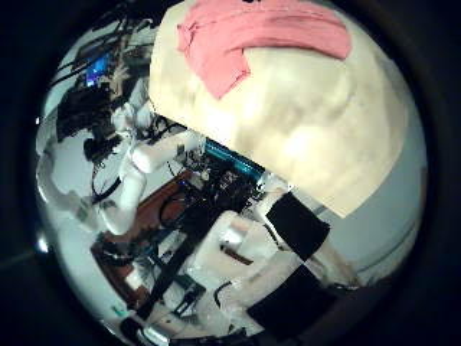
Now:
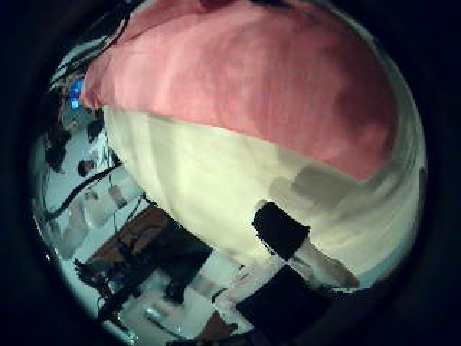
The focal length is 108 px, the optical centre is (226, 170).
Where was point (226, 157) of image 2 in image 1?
[303, 97]
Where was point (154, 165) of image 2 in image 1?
[252, 104]
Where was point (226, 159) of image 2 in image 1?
[303, 98]
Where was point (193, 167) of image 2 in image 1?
[287, 101]
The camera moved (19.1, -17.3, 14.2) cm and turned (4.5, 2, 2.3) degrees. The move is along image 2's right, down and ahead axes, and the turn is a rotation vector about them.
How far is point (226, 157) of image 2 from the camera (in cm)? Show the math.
Match in image 1: (303, 97)
Lens distortion: too large to triangulate
Estimated depth ≈ 9.4 cm
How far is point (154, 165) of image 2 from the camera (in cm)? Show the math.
Match in image 1: (252, 104)
Lens distortion: too large to triangulate
Estimated depth ≈ 17.5 cm
